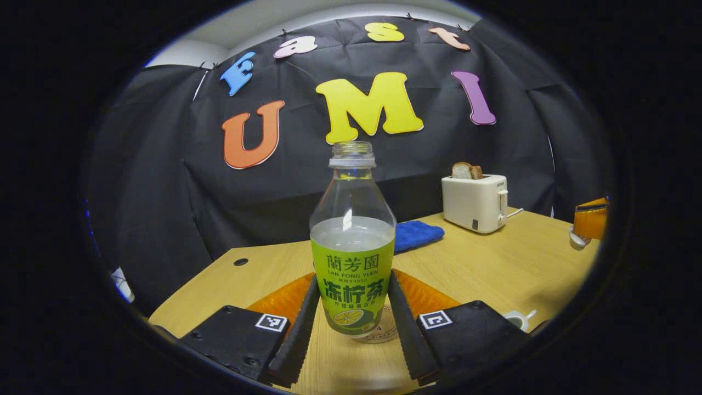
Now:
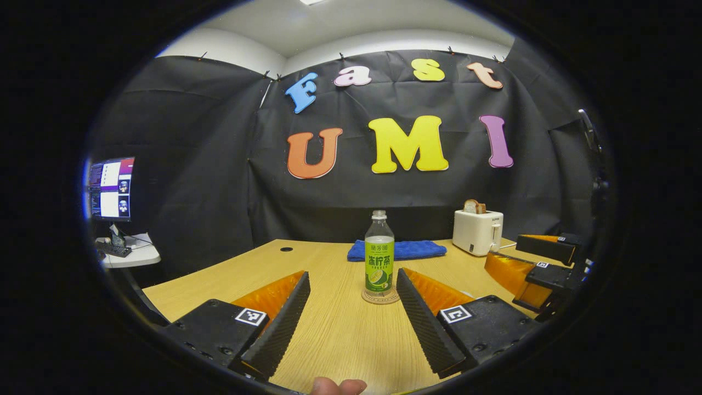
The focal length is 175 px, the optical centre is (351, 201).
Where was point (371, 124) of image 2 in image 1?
[319, 88]
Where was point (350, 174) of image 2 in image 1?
[299, 152]
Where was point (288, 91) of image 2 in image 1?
[223, 75]
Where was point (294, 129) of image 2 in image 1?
[229, 113]
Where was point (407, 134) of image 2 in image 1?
[366, 93]
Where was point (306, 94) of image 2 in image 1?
[241, 74]
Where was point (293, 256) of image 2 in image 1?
[251, 269]
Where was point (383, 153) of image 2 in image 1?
[338, 119]
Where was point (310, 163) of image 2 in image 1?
[249, 147]
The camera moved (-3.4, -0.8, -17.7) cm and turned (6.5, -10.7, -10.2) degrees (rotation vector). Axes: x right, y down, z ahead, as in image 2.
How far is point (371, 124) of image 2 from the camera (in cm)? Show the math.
Match in image 1: (319, 88)
Lens distortion: too large to triangulate
Depth by eye ≈ 76.1 cm
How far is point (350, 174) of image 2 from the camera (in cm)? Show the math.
Match in image 1: (299, 152)
Lens distortion: too large to triangulate
Depth by eye ≈ 77.8 cm
